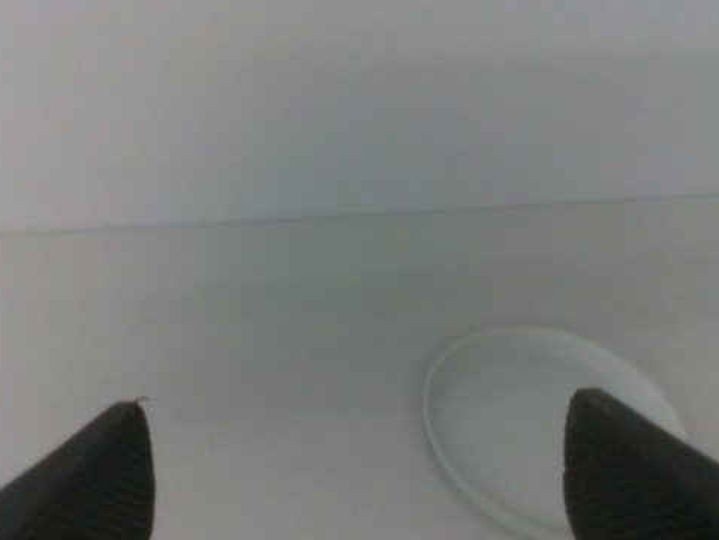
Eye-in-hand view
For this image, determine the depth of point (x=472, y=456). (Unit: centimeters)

49.2 cm

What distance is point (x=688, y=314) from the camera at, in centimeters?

64.0 cm

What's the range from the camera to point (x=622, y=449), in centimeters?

9.9 cm

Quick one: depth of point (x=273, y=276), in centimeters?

61.7 cm

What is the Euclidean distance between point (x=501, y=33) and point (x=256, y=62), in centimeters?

21.3 cm

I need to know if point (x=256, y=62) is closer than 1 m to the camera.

Yes

